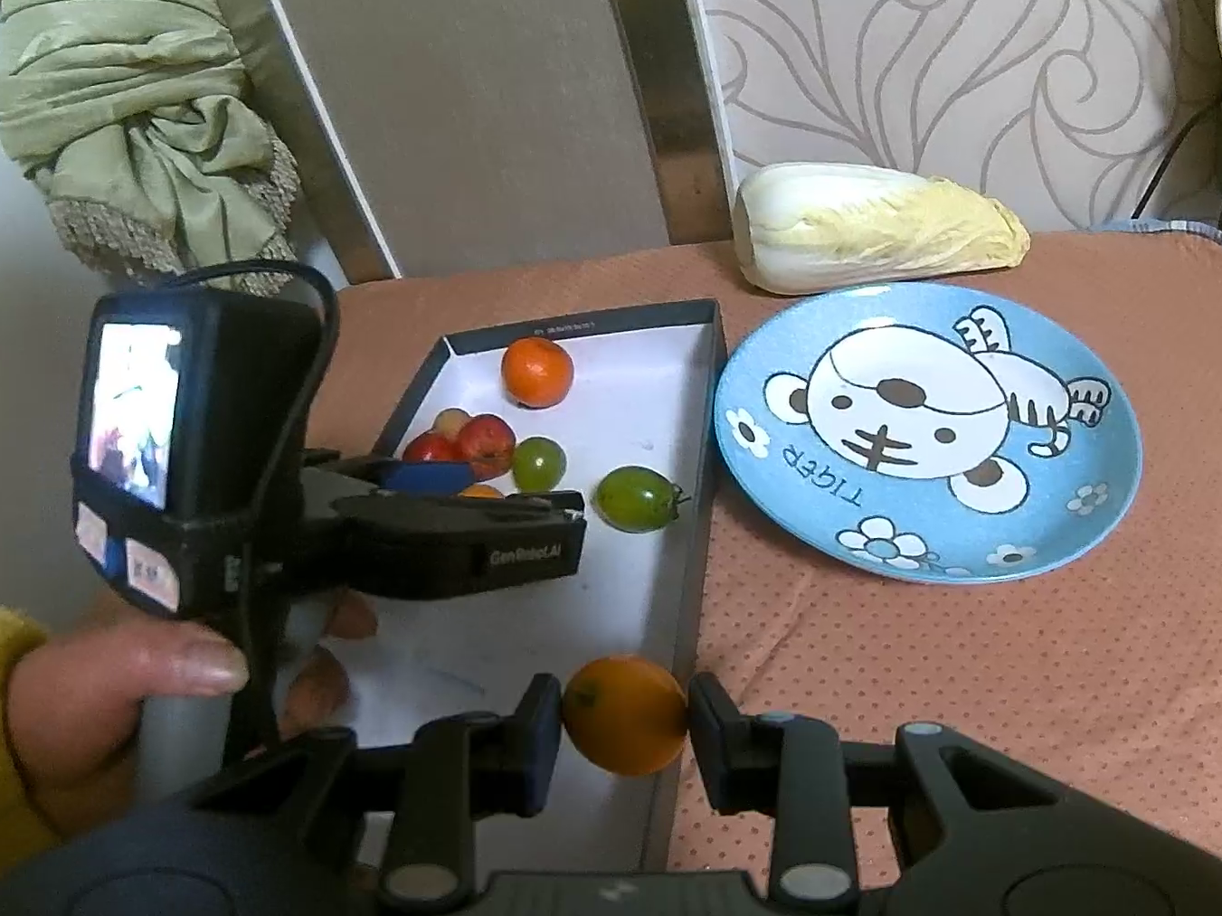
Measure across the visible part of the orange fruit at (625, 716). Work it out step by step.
Real size ≈ 2.6 cm
Endpoints: (625, 655), (625, 775)
Size in pixels = 775 - 655 = 120 px
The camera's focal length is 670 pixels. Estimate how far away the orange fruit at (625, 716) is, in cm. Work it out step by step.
Distance from the camera = focal length × real size / size in pixels = 670 × 2.6 / 120 = 14.5 cm
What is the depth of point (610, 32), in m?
0.408
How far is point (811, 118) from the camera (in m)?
0.482
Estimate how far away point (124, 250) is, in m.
0.410
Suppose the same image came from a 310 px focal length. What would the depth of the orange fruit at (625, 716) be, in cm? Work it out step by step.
Distance from the camera = focal length × real size / size in pixels = 310 × 2.6 / 120 = 6.7 cm
